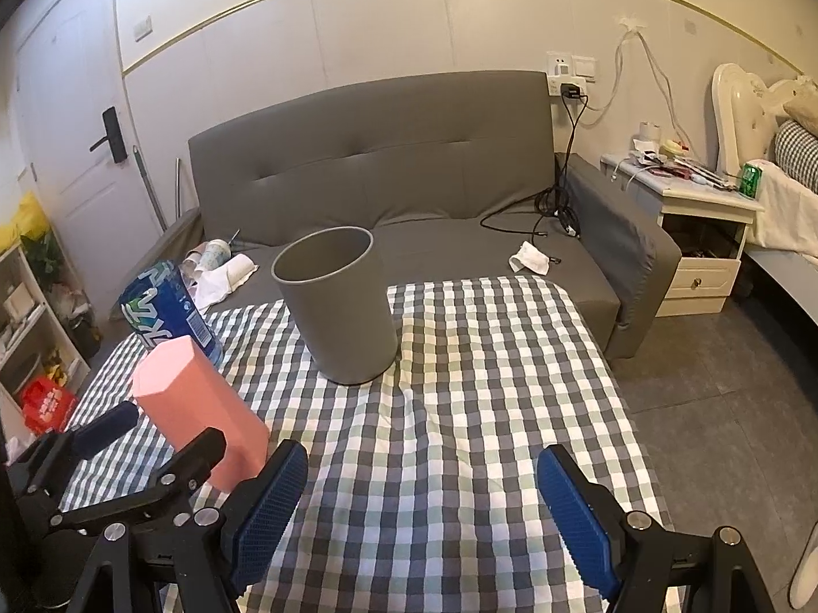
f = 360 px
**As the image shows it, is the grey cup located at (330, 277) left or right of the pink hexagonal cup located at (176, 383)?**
Right

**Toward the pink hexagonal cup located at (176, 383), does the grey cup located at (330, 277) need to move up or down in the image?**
Down

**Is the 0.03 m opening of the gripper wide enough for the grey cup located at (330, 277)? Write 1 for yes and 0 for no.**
0

